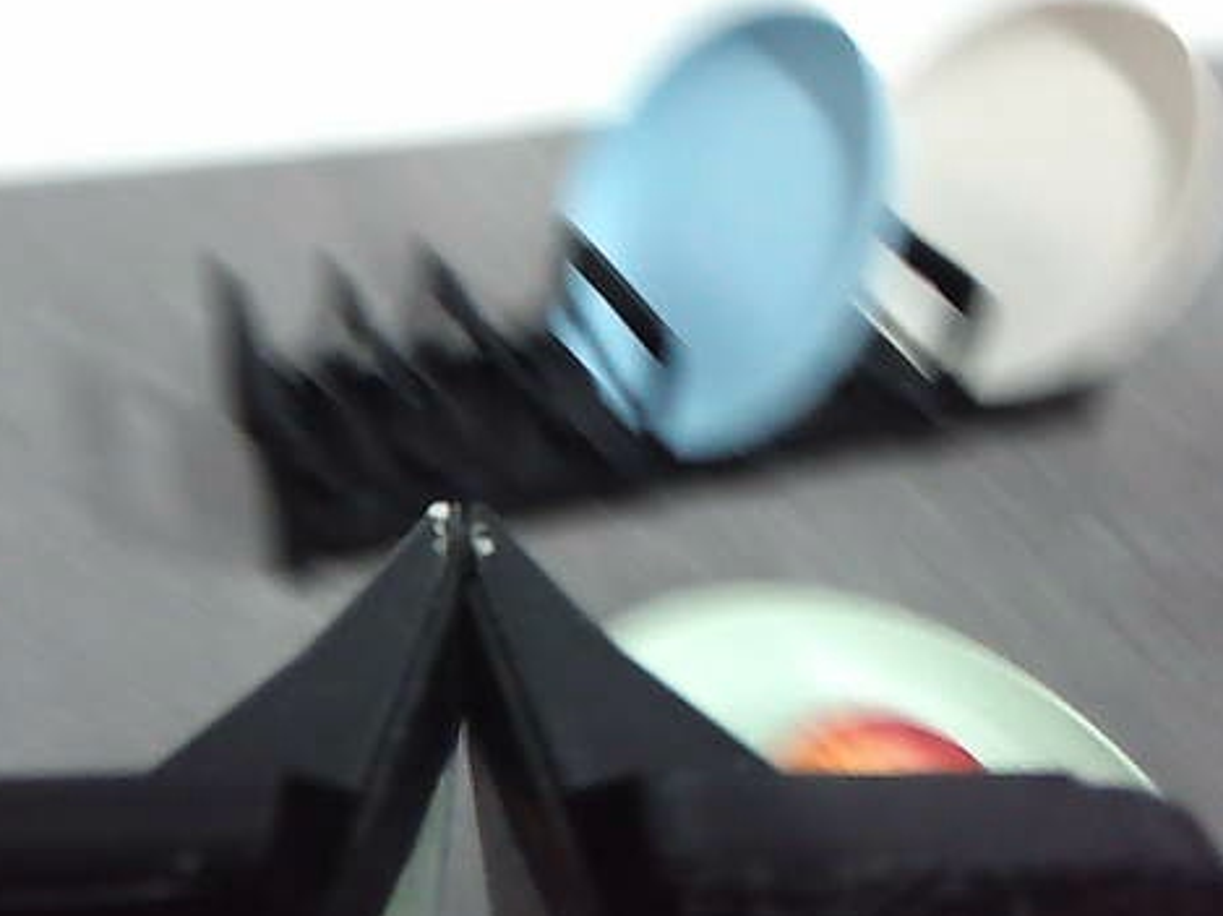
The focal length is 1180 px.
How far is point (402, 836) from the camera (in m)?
0.092
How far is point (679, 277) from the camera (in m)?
0.553
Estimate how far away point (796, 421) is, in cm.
52.8
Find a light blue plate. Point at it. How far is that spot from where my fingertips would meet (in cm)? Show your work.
Where the fingertips would meet: pixel (459, 546), depth ≈ 13.3 cm
Light blue plate: pixel (734, 199), depth ≈ 54.3 cm
Ahead = object depth - fingertip depth = 54.3 - 13.3 = 41.0 cm
Right of the fingertips ≈ 12.6 cm
Down from the fingertips ≈ -7.6 cm
Distance = √(ahead² + right² + down²) = √(41.0² + 12.6² + (-7.6)²) = 43.6 cm
